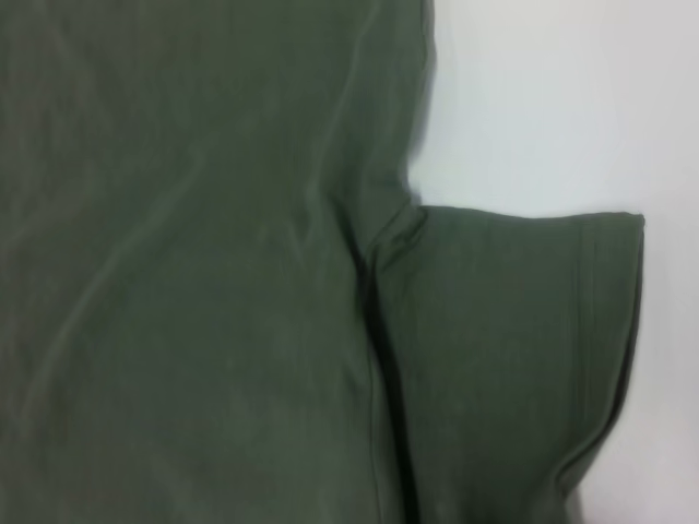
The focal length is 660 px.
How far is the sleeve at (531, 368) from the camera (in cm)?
21.2
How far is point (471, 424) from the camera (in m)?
0.21
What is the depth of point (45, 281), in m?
0.32
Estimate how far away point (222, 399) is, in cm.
25.4
